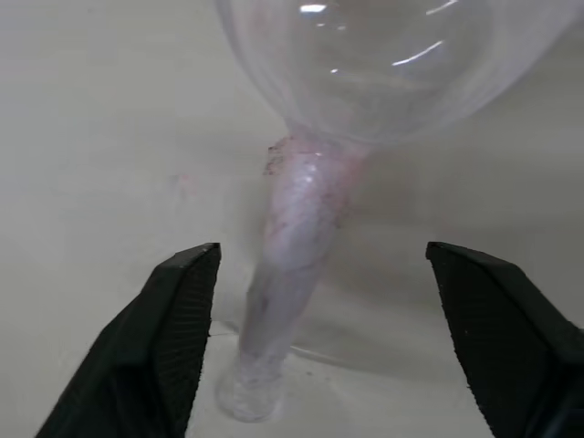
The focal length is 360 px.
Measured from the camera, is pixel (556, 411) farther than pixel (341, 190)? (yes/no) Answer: no
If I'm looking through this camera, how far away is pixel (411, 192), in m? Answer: Pixel (411, 192) sits about 0.096 m away.
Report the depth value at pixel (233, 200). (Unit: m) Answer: Close to 0.116 m.
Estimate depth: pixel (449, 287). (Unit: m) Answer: About 0.089 m from the camera.
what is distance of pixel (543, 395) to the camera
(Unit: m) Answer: Looks like 0.062 m.
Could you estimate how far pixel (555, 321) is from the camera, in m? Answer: It's 0.064 m away.
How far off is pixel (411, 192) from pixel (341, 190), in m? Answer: My estimate is 0.018 m.
